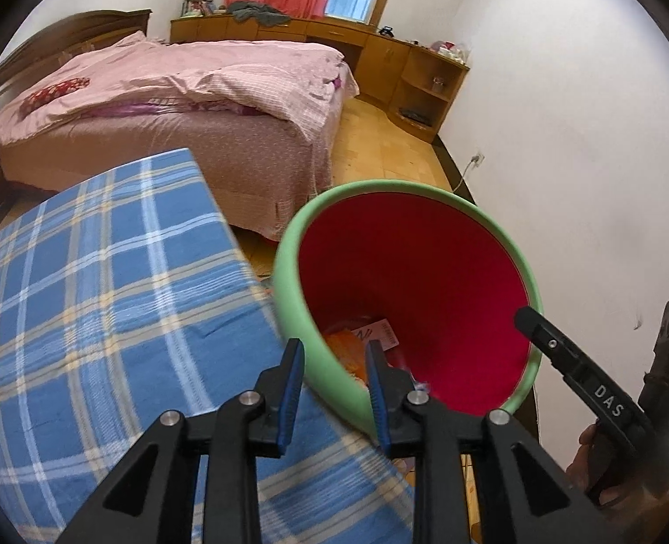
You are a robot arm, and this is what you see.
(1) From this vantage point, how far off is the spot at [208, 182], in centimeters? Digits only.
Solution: 67.4
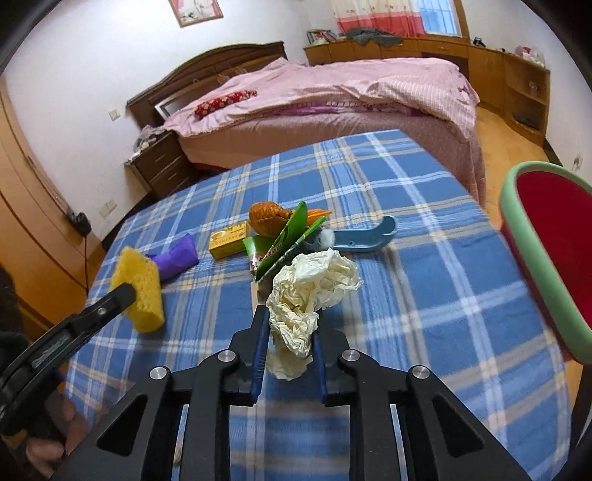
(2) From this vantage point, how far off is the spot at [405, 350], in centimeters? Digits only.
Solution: 11.9
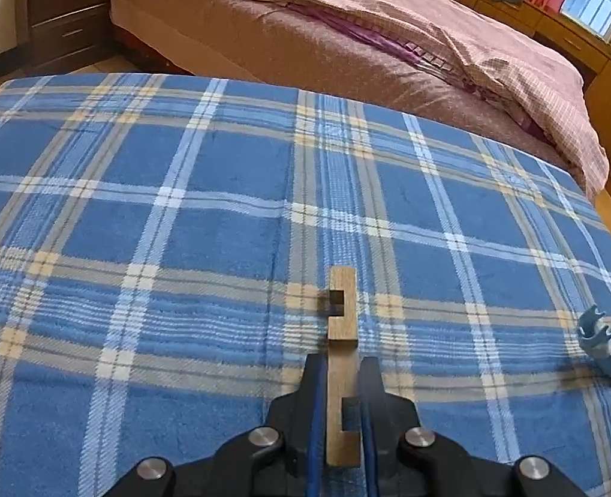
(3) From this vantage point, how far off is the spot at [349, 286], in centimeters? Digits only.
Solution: 14.1
